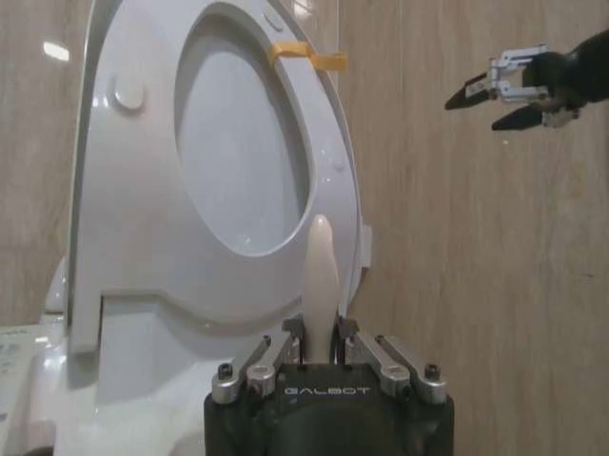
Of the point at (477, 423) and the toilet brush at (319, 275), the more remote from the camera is the point at (477, 423).
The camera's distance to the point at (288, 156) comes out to fifty-two centimetres.
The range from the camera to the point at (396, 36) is eighty-five centimetres.
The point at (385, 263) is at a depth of eighty-three centimetres.
